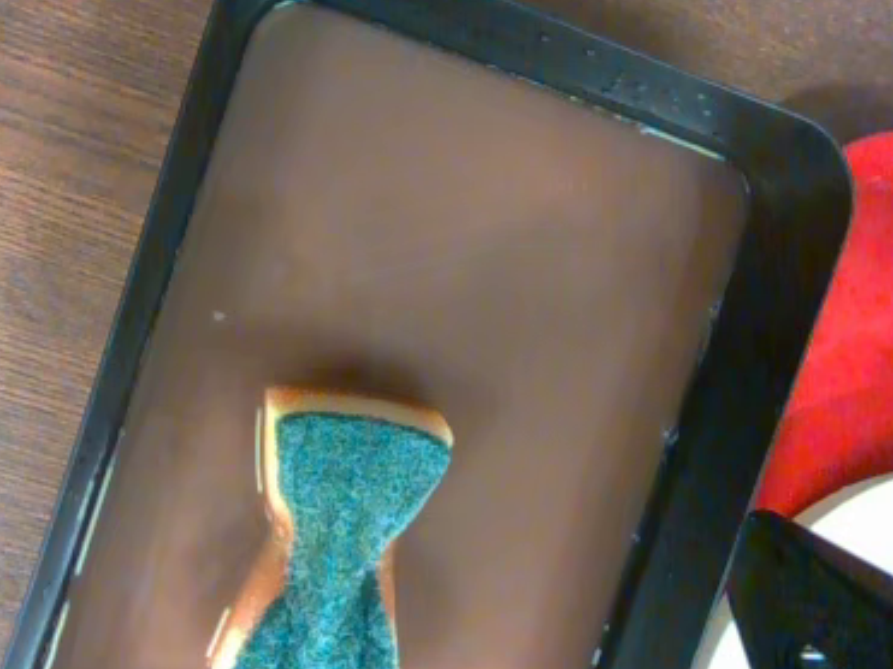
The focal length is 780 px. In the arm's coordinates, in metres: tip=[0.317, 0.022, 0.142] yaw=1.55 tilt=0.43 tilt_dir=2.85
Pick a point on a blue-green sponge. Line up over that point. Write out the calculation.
Blue-green sponge: pixel (340, 547)
Spot straight below the gripper: (290, 373)
Offset right in the image ≈ 0.013 m
Offset up in the image ≈ -0.046 m
Image right, in the arm's axes = (cos(yaw), sin(yaw)) = (cos(1.55), sin(1.55)) = (0.021, 1.000)
Image up, in the arm's axes = (-sin(yaw), cos(yaw)) = (-1.000, 0.021)
Move = offset right · image right + offset up · image up = 0.013 · (0.021, 1.000) + (-0.046) · (-1.000, 0.021) = (0.046, 0.012) m
New position = tip + move = (0.317, 0.022) + (0.046, 0.012) = (0.363, 0.034) m
Distance to move = √(0.046² + 0.012²) = 0.048 m
Lined up before moving (within 0.02 m)? 0.048 ≥ 0.02, so no
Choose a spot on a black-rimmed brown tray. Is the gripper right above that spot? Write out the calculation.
Black-rimmed brown tray: pixel (545, 54)
Spot straight below the gripper: (290, 373)
Offset right in the image ≈ 0.072 m
Offset up in the image ≈ 0.097 m
Image right, in the arm's axes = (cos(yaw), sin(yaw)) = (cos(1.55), sin(1.55)) = (0.021, 1.000)
Image up, in the arm's axes = (-sin(yaw), cos(yaw)) = (-1.000, 0.021)
Move = offset right · image right + offset up · image up = 0.072 · (0.021, 1.000) + 0.097 · (-1.000, 0.021) = (-0.095, 0.074) m
New position = tip + move = (0.317, 0.022) + (-0.095, 0.074) = (0.222, 0.096) m
Distance to move = √((-0.095)² + 0.074²) = 0.120 m
Lined up (within 0.02 m)? 0.120 ≥ 0.02, so no
